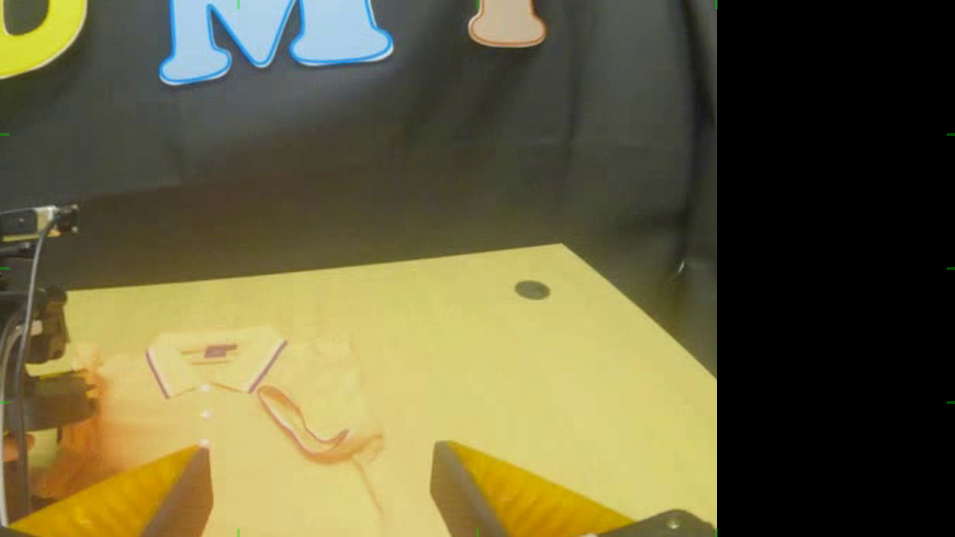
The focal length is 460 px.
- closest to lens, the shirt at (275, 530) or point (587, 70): The shirt at (275, 530)
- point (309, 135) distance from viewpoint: 0.630 m
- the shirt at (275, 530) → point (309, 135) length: 0.568 m
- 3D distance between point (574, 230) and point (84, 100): 0.858 m
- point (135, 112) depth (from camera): 0.579 m
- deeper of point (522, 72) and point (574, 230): Point (574, 230)
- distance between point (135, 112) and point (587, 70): 0.722 m
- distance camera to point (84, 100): 0.555 m
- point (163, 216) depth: 0.654 m
